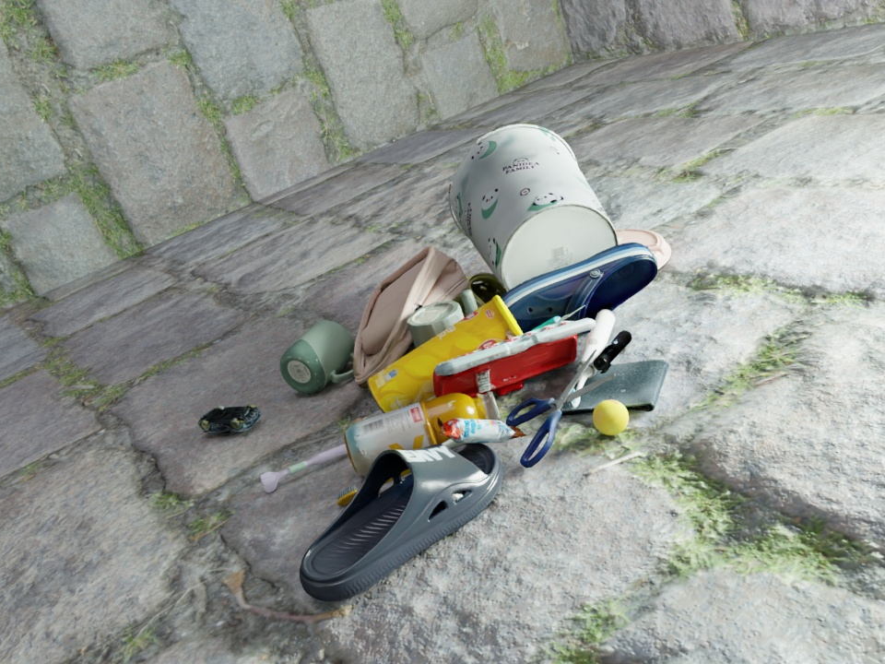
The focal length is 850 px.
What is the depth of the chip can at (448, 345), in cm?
113.8
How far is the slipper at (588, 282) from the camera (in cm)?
121.5
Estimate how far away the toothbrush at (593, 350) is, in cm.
108.5
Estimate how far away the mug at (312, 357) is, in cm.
134.0
